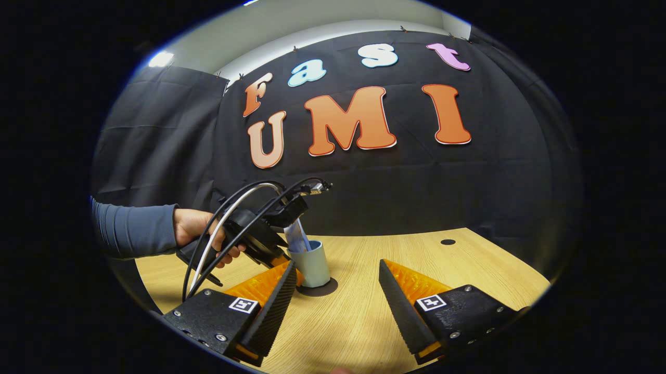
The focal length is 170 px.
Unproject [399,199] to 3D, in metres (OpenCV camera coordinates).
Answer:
(0.256, 0.036, 0.618)

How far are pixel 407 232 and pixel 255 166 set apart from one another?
0.84 m

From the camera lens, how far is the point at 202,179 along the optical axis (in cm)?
82.4

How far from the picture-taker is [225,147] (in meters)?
0.85

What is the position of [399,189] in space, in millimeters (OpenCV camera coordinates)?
(252, -8, 610)

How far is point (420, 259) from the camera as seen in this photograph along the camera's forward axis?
394 mm

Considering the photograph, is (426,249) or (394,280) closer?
(394,280)

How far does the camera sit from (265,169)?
2.663 feet

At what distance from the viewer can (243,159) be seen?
2.807 feet

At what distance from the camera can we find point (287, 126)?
2.351 feet

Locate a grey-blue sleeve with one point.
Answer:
(135,228)

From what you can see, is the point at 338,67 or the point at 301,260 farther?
the point at 338,67

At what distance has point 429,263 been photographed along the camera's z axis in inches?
14.33

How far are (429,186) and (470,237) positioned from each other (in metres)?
0.28

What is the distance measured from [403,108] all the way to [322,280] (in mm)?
690

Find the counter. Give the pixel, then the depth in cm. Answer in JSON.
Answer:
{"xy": [468, 259], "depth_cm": 31.1}

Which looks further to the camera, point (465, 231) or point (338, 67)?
point (338, 67)

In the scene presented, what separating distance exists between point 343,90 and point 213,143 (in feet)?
2.98

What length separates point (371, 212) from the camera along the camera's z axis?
667 mm

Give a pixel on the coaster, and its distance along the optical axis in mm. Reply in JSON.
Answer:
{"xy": [319, 290], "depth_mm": 305}

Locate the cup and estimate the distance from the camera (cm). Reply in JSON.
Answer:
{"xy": [312, 265], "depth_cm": 31.2}
